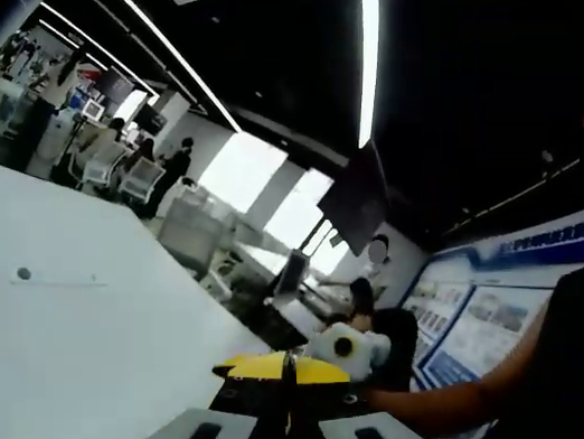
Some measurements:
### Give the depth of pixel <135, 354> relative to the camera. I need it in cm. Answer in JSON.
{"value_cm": 34.3}

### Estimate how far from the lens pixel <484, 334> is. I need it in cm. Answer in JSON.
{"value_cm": 120.9}

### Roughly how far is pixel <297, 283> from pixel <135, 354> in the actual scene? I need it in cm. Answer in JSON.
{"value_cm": 88.1}

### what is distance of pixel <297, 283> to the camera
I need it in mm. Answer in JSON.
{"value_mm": 1152}

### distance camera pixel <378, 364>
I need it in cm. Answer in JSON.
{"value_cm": 22.6}

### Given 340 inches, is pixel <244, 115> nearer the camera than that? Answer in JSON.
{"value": true}

